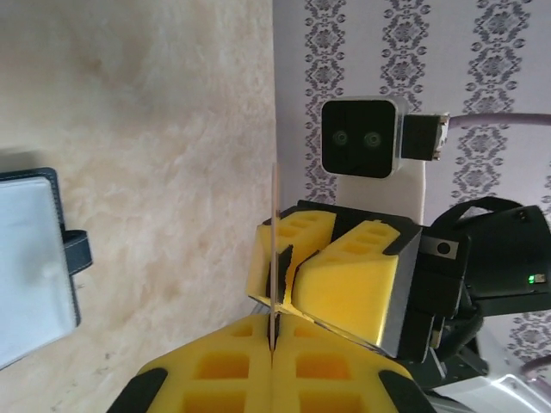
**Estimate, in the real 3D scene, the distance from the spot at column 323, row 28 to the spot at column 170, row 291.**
49.7 centimetres

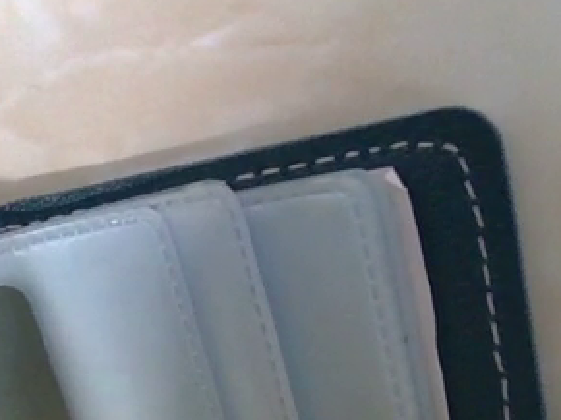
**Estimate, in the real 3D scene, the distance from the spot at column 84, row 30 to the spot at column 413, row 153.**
4.0 centimetres

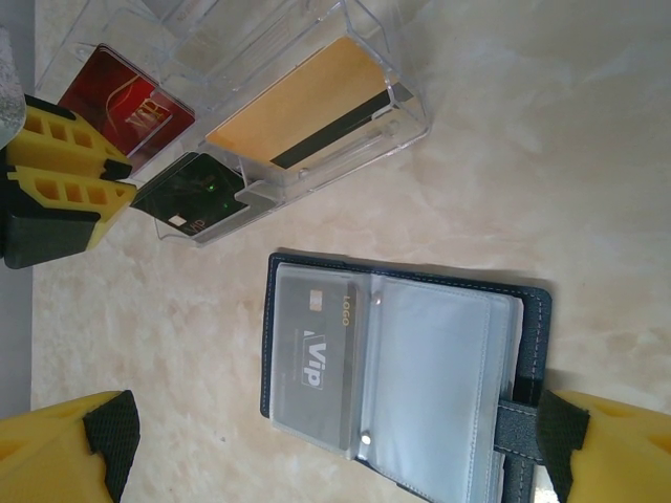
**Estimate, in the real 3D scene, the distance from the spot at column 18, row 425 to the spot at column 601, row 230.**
17.7 centimetres

